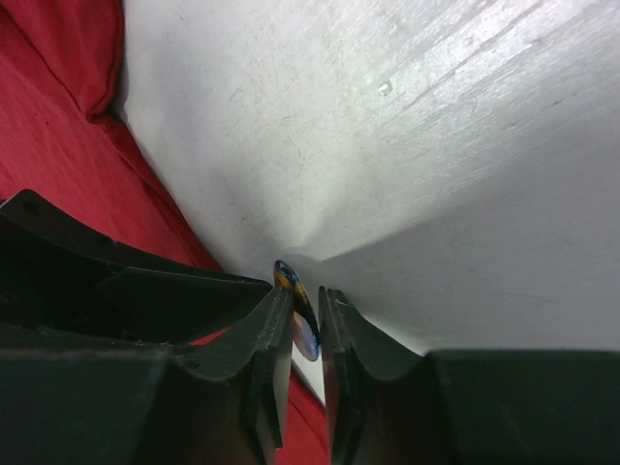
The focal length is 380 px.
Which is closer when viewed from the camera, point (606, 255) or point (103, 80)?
point (606, 255)

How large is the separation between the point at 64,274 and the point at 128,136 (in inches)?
3.18

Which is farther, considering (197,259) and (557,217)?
(197,259)

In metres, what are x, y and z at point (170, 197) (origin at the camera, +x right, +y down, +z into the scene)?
(-0.075, -0.018, 0.207)

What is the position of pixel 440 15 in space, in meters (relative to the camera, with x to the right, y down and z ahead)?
(0.028, -0.045, 0.079)

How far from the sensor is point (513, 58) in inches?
2.93

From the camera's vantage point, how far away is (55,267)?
159 mm

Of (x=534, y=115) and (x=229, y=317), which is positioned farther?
(x=229, y=317)

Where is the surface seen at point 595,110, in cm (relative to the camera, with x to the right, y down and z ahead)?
(5.3, -2.2, 7.0)

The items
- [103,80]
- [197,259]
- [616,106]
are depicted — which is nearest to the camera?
[616,106]

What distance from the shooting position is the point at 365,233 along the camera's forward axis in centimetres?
12.4

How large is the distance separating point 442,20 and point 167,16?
0.341 ft

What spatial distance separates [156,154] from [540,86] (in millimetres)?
172

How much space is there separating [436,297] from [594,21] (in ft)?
0.254

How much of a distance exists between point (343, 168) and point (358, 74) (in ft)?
0.093

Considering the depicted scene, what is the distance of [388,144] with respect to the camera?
10.2cm

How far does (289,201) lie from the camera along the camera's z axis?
14.2cm

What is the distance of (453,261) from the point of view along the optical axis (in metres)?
0.106

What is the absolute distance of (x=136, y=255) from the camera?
168mm

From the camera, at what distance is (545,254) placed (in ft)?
0.290

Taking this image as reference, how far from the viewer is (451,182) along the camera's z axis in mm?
95

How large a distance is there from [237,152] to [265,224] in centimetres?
3.1

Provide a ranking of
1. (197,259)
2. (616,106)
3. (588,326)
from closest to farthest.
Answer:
(616,106)
(588,326)
(197,259)
